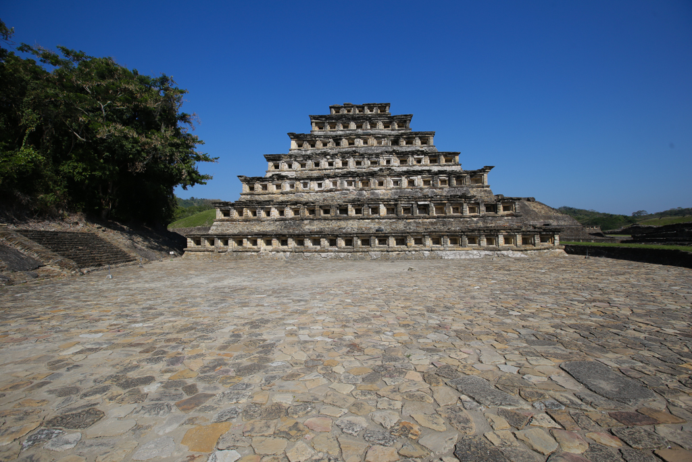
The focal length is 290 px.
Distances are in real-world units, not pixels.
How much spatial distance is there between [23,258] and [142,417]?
44.9 ft

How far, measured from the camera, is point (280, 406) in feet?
9.55

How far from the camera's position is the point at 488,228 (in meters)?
17.2

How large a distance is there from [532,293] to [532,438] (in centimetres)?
611

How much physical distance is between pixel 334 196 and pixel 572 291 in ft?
53.0

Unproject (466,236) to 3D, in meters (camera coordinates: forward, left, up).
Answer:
(17.48, -7.26, -0.33)

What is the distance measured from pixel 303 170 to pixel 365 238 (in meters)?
9.45

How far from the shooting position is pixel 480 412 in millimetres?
2770

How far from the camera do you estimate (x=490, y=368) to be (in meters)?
3.57

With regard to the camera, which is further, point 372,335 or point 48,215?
point 48,215

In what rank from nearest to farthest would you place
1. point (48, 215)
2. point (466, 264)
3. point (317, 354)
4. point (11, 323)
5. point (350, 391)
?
point (350, 391) → point (317, 354) → point (11, 323) → point (466, 264) → point (48, 215)

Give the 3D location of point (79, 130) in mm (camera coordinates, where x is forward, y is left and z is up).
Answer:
(17328, 15900, 6005)

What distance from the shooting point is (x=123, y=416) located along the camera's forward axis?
2760mm

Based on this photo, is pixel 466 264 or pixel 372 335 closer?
pixel 372 335

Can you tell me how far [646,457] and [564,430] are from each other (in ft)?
1.62

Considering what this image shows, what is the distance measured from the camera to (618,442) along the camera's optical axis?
7.69 feet

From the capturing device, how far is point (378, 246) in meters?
18.0

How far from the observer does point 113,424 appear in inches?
104

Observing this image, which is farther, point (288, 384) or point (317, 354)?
point (317, 354)

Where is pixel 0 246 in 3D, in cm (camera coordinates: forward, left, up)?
(1121, 1334, -60)

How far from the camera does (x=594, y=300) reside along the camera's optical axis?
6.66 m

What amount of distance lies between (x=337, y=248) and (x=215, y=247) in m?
7.92

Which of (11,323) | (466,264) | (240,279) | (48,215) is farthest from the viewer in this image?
(48,215)
